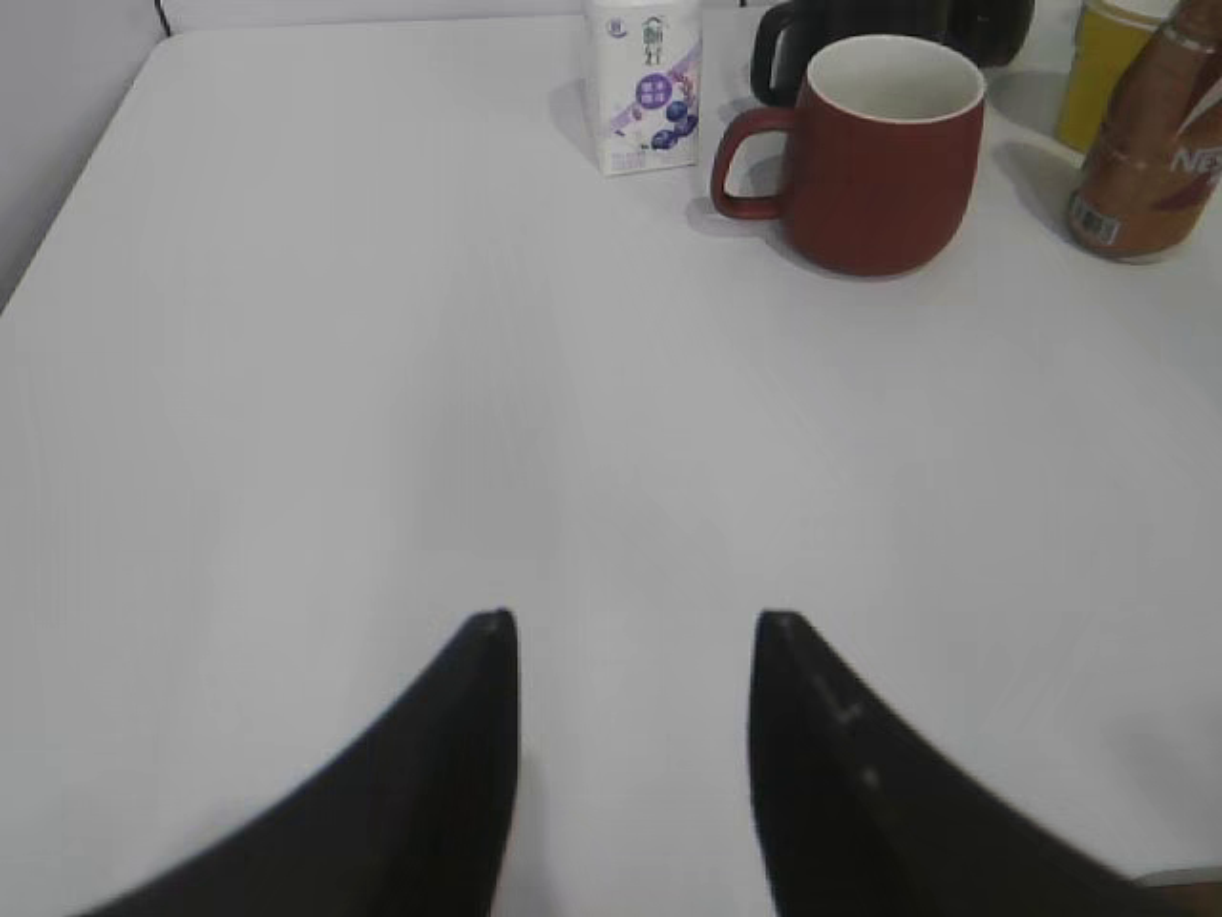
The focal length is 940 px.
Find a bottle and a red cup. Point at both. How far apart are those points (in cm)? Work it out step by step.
Bottle: at (1152, 170), depth ≈ 42.1 cm
Red cup: at (884, 125), depth ≈ 39.0 cm
Difference across the image ≈ 12.8 cm
Depth difference = 42.1 - 39.0 = 3.1 cm
Distance = sqrt(difference across the image^2 + depth difference^2) = sqrt(12.8^2 + 3.1^2) = 13.2 cm
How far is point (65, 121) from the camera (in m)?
0.535
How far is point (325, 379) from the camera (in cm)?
41.4
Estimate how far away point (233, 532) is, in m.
0.360
